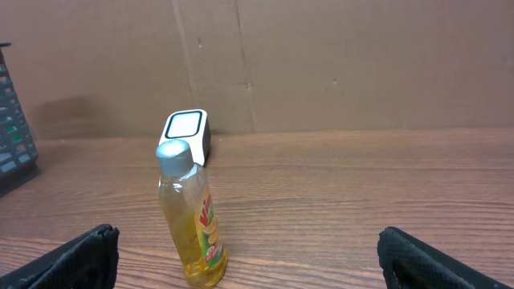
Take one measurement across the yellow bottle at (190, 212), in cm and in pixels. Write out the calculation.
True size ≈ 4.4 cm
Edges: (167, 219), (212, 207)
Size in pixels = √((212 − 167)² + (219 − 207)²) = 47 px
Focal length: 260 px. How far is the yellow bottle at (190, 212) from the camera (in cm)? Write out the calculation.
Distance from the camera = focal length × true size ÷ size in pixels = 260 × 4.4 ÷ 47 = 24.3 cm
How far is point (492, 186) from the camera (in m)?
0.373
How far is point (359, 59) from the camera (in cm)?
53.4
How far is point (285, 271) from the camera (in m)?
0.291
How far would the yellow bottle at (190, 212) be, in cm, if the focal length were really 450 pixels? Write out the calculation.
Distance from the camera = focal length × true size ÷ size in pixels = 450 × 4.4 ÷ 47 = 42.1 cm
